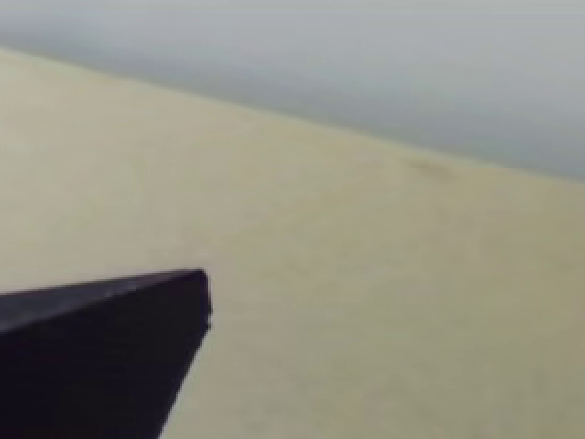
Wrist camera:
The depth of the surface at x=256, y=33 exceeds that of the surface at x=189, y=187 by 158 millimeters.
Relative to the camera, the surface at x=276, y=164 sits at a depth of 497 millimeters.
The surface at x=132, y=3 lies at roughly 631 millimeters from the camera.
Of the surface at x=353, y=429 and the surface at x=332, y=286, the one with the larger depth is the surface at x=332, y=286.
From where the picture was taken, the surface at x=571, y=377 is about 312 millimeters away.
